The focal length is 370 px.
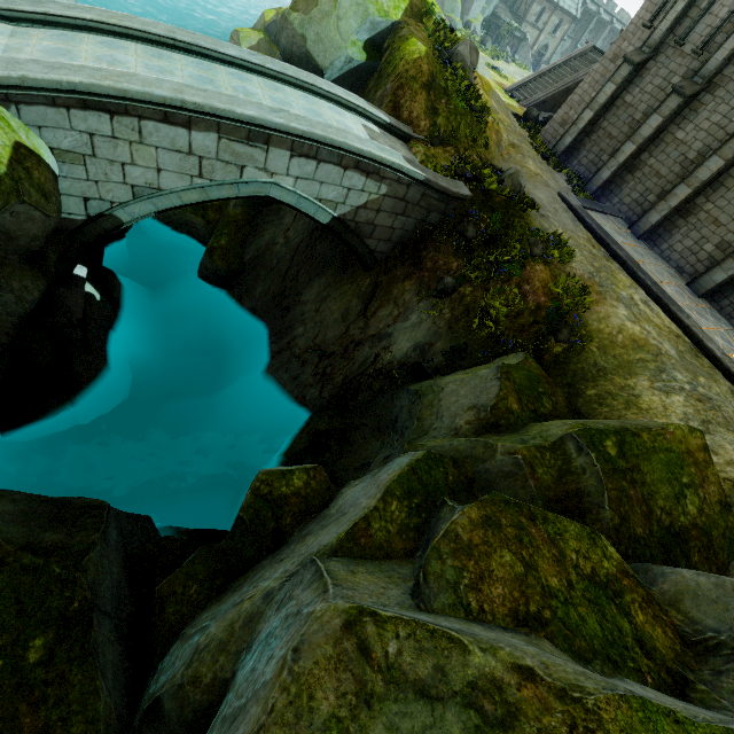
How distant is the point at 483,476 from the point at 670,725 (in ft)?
13.2

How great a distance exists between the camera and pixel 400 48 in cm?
1297

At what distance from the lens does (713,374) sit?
1044cm

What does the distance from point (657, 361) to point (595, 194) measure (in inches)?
439

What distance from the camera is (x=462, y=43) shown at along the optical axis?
13.3 m

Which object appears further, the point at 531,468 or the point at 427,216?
the point at 427,216

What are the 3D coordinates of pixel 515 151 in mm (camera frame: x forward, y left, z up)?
(15734, -6368, 9219)

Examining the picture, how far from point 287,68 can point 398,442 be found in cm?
1074

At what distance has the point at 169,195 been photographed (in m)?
8.68

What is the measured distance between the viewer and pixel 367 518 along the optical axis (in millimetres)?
5609

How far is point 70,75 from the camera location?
648cm

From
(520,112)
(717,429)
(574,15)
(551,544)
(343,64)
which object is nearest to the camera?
(551,544)

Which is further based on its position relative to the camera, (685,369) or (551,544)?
(685,369)

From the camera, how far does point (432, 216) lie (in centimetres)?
1170

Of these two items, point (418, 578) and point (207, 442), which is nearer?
point (418, 578)

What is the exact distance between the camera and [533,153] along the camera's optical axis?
17.0 metres

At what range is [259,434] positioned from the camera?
14.2m

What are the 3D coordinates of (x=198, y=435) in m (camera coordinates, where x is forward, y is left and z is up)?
(13.80, 6.32, -2.57)

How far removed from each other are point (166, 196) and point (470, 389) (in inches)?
338

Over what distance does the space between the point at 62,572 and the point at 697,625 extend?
8761 millimetres

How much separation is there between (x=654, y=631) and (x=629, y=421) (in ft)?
14.1

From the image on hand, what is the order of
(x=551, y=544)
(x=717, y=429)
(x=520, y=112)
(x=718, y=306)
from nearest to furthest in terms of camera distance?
1. (x=551, y=544)
2. (x=717, y=429)
3. (x=718, y=306)
4. (x=520, y=112)

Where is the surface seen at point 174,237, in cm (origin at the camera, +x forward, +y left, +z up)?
(1717, 899, 604)
